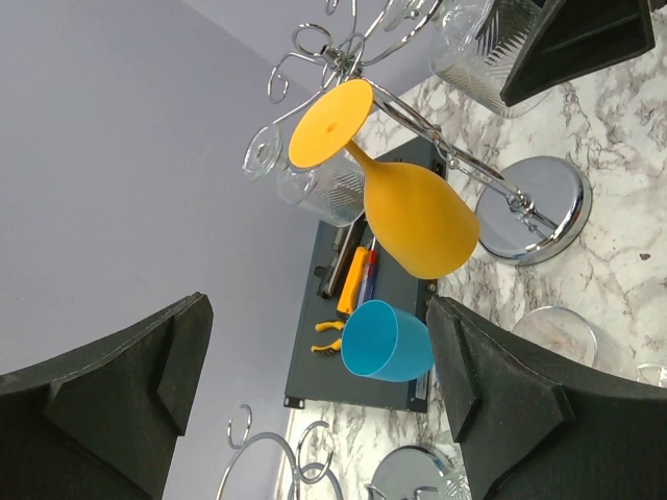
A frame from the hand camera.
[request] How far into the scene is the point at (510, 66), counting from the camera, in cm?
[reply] It's about 26.3 centimetres away.
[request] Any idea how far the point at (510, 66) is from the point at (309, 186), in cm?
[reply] Roughly 19.0 centimetres.
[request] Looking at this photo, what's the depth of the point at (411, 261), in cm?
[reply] The camera is 35.7 centimetres from the point at (411, 261).
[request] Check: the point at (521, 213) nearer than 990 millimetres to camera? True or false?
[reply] true
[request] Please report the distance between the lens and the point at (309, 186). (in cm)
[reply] I'd estimate 37.8 centimetres.
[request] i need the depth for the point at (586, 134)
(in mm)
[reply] 507 millimetres, roughly.
